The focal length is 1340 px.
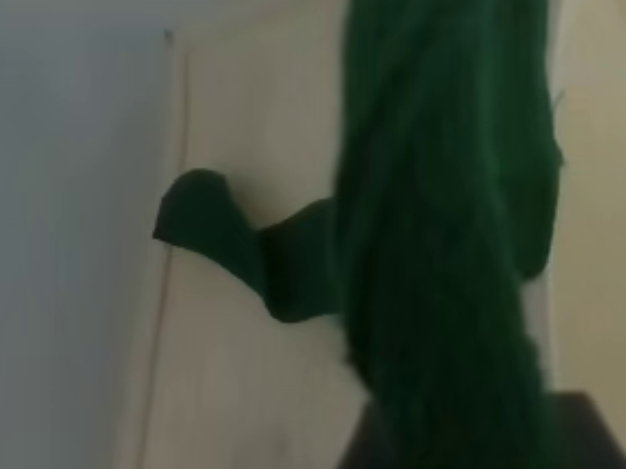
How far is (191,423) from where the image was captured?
0.452 meters

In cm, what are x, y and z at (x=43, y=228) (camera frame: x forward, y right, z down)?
(48.3, -9.4, -0.2)

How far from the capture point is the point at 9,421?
0.469 m

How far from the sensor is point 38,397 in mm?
471

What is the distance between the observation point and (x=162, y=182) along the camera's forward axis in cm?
47.6

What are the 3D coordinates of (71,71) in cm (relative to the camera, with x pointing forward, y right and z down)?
(49.5, -8.7, -5.9)

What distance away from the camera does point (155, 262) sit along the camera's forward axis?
0.473 meters

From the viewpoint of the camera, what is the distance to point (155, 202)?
485 mm

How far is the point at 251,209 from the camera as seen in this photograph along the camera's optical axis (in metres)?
0.434

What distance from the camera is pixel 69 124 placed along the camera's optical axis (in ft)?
1.611

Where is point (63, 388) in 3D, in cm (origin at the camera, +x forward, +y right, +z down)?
(47.2, -8.4, 5.2)

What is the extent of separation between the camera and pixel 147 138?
0.490m
